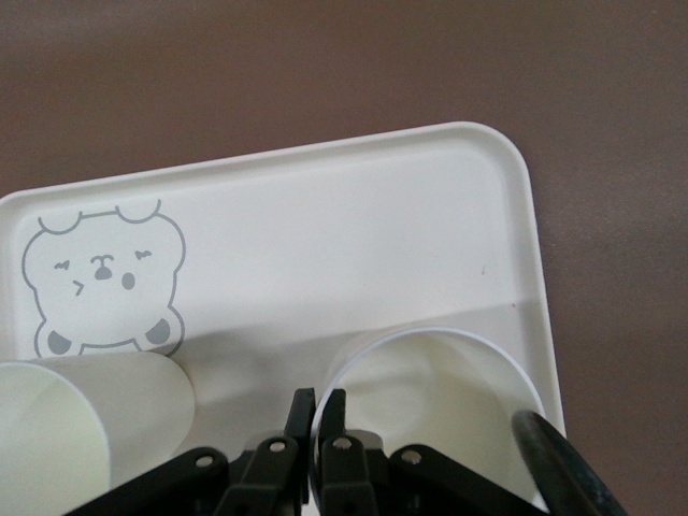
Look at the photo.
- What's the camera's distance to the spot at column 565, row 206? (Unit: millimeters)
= 212
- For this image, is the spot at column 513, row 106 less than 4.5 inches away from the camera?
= nope
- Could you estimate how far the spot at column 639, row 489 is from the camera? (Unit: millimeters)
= 200
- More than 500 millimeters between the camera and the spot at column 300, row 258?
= nope
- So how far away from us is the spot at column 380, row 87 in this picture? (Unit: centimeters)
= 22.8
